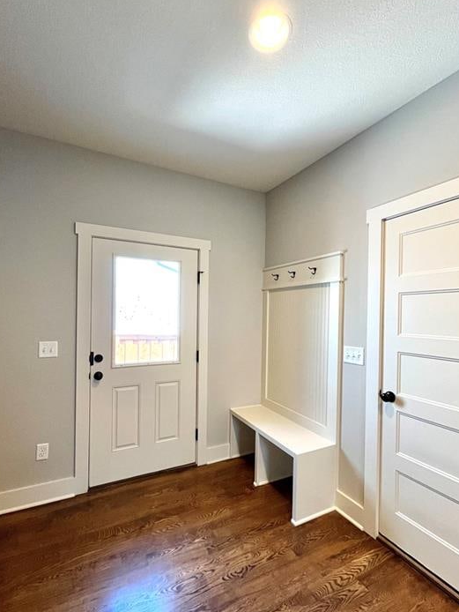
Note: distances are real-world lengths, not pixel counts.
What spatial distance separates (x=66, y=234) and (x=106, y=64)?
1.16 meters

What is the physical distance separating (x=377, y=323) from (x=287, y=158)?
1499 mm

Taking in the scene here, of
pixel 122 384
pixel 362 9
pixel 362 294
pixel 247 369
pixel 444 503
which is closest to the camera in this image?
pixel 362 9

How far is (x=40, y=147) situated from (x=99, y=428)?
2183 millimetres

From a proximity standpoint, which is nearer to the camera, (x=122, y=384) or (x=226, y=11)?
(x=226, y=11)

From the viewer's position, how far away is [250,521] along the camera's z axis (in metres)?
1.92

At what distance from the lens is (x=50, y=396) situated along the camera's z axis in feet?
7.05

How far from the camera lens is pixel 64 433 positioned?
2.18m

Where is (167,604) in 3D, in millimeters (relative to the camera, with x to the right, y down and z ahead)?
(-298, 1445, 1336)

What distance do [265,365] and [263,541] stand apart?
148 centimetres

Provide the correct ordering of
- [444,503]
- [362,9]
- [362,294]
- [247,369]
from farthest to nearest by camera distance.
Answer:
[247,369], [362,294], [444,503], [362,9]

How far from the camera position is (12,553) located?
164 cm

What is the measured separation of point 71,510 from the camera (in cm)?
202

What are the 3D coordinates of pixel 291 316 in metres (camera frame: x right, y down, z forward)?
(0.57, 0.10, 2.63)

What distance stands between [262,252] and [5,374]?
2.41 m

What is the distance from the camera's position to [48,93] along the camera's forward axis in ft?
5.64

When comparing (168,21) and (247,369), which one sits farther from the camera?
(247,369)

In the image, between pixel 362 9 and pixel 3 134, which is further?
pixel 3 134

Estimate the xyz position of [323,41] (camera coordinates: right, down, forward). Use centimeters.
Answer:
(43, -121, 135)

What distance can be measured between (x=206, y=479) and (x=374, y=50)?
9.93ft

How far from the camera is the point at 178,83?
163cm

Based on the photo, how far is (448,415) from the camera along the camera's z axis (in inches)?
57.0

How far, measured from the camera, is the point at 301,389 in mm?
2439
